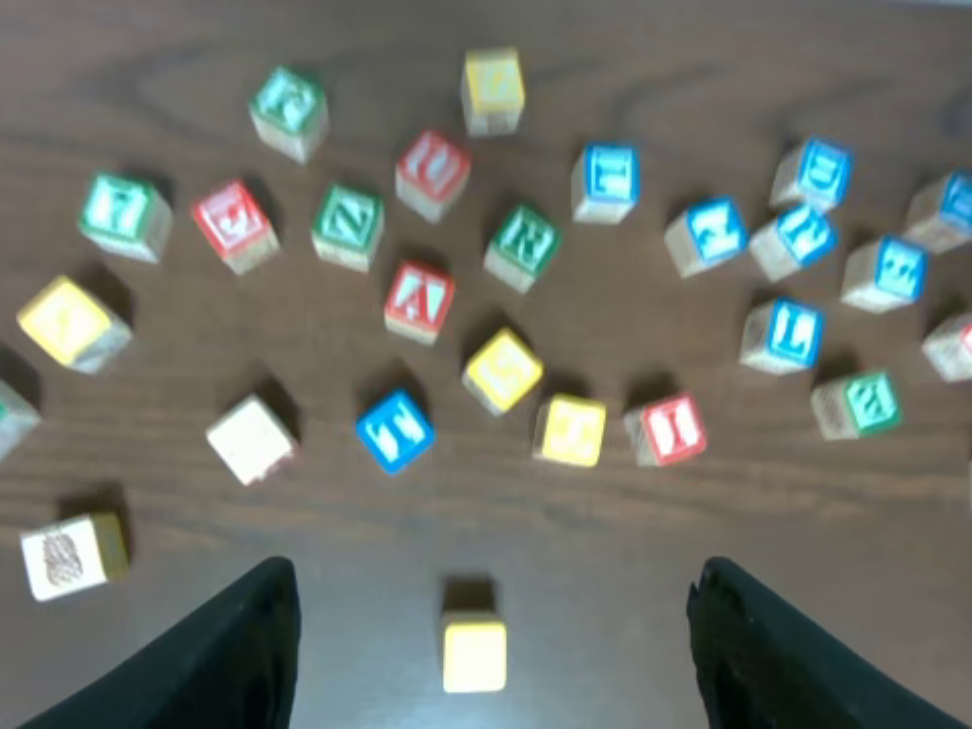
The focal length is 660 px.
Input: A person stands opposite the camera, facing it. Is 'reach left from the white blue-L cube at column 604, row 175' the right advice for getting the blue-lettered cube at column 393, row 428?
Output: no
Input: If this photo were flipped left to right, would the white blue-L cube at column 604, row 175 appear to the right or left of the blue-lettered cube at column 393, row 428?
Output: left
